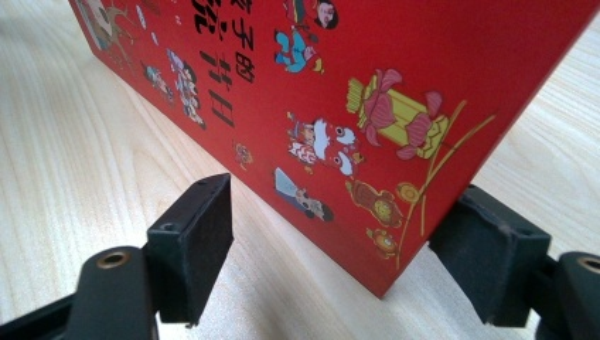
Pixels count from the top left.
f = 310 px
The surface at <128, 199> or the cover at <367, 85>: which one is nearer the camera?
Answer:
The cover at <367, 85>.
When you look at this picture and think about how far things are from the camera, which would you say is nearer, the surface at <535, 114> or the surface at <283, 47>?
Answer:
The surface at <283, 47>.
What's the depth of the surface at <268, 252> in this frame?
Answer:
0.132 metres.
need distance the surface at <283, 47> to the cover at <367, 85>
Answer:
0.023 metres.
